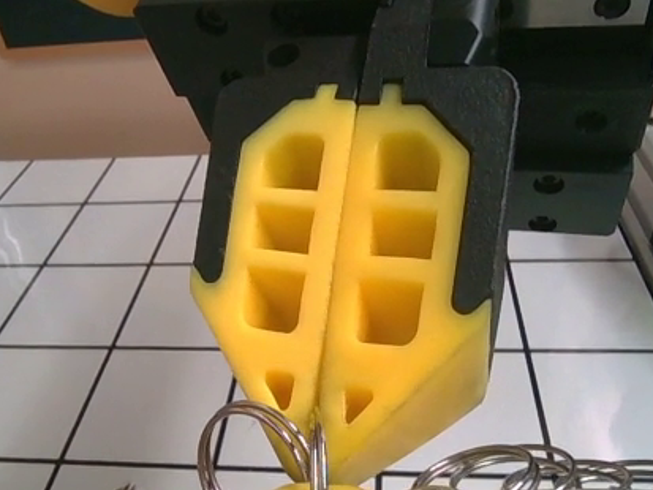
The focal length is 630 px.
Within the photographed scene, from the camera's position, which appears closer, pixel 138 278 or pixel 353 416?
pixel 353 416

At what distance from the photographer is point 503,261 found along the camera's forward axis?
4.01 inches

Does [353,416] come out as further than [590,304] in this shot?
No

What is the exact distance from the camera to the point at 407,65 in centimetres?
10.7

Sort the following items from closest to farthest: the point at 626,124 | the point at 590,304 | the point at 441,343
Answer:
the point at 441,343
the point at 626,124
the point at 590,304

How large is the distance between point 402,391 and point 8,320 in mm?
484

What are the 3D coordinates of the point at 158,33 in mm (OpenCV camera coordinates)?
(-35, -43, 131)

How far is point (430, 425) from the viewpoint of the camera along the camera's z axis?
4.20 inches

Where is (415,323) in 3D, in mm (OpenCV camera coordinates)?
(15, 13, 104)

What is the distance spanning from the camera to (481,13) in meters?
0.107

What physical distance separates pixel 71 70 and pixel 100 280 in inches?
12.19

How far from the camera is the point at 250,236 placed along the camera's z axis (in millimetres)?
108

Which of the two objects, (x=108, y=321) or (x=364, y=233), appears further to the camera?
(x=108, y=321)

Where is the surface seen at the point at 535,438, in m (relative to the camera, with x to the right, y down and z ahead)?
(0.126, 0.117, 0.372)

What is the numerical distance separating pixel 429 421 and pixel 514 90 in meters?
0.056

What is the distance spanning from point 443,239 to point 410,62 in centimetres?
3.1

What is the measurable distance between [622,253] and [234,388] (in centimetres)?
32.5

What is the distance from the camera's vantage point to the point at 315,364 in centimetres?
9.9

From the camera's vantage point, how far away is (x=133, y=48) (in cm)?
69.5

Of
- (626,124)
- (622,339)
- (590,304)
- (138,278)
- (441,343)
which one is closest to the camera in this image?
(441,343)

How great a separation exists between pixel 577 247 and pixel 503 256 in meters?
0.452

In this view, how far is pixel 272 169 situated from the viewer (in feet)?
0.371

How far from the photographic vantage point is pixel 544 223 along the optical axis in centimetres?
15.6
